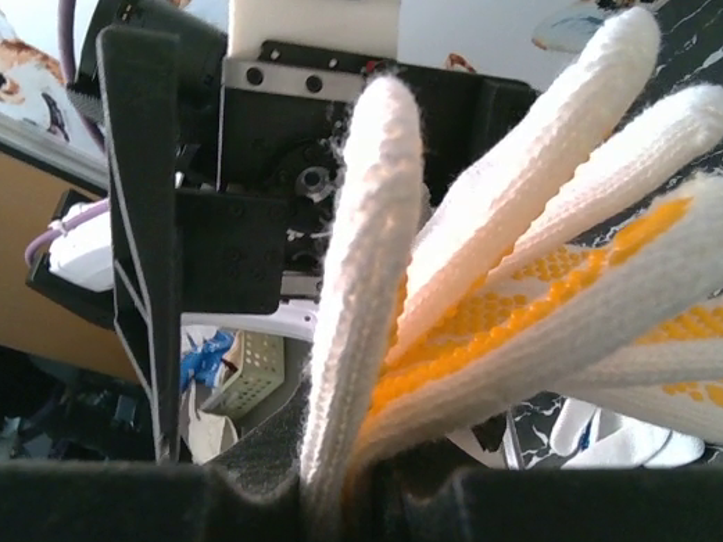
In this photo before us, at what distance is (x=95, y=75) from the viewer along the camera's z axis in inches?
8.75

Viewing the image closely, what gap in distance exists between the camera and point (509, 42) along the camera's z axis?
2.177ft

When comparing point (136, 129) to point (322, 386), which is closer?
point (322, 386)

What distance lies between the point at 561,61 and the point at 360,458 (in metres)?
0.724

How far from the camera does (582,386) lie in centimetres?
8.3

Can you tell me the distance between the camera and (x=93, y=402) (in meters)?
3.028

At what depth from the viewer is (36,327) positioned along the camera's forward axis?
48.52 inches

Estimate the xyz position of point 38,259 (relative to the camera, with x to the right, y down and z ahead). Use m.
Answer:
(-0.269, -0.009, 0.449)

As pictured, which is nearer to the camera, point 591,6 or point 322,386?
point 322,386

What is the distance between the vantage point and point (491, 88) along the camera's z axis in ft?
0.618

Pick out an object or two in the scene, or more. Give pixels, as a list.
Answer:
- white knit glove (539, 280)

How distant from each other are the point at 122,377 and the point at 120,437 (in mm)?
1701

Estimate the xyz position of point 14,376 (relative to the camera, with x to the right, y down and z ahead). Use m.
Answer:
(-1.536, 0.467, 2.359)

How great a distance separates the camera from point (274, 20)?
18.3 centimetres

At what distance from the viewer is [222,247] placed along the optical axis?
19.8 cm

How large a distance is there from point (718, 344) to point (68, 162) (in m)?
0.782

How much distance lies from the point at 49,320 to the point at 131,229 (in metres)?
1.246

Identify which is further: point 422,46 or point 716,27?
point 422,46
